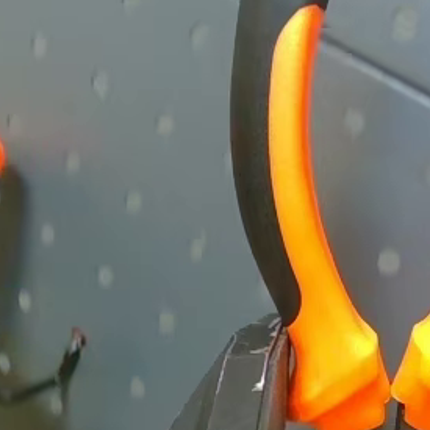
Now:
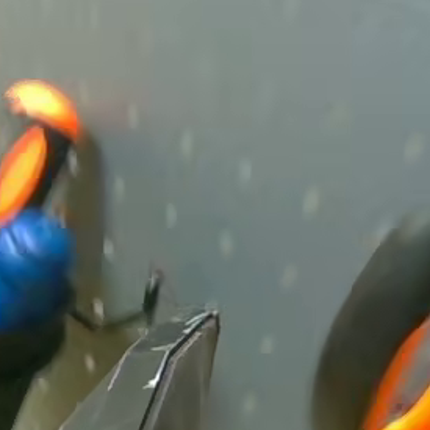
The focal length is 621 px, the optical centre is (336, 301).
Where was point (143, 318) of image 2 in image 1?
[58, 386]
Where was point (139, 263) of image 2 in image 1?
[59, 322]
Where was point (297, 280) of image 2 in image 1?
hidden
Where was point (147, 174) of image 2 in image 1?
[81, 226]
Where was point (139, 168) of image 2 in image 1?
[73, 218]
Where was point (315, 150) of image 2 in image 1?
hidden
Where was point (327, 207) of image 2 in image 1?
hidden
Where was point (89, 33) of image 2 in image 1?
[32, 59]
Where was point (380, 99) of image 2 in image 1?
[358, 196]
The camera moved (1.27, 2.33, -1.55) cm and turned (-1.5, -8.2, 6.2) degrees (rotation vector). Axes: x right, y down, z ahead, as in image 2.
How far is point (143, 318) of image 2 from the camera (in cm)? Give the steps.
Match in image 1: (58, 386)
Lens distortion: small
Without the rotation = (58, 386) rotated by (1.5, 8.2, -6.2) degrees = (169, 389)
Disparity in y = 389 - 318 = 71 px
Pixels from centre = 389 - 301 = 88 px
Depth = (focal length * move down - pixels from centre * move ahead) / disparity = (621 * 2.33 - 88 * (-1.55)) / 71 = (1446.93 - (-136.4)) / 71 = 1583.33 / 71 = 22.3 cm
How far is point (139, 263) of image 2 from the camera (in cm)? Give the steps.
Match in image 1: (59, 322)
Lens distortion: small
Without the rotation = (59, 322) rotated by (1.5, 8.2, -6.2) degrees = (163, 329)
Disparity in y = 329 - 263 = 66 px
Pixels from centre = 329 - 301 = 28 px
Depth = (focal length * move down - pixels from centre * move ahead) / disparity = (621 * 2.33 - 28 * (-1.55)) / 66 = (1446.93 - (-43.4)) / 66 = 1490.33 / 66 = 22.6 cm
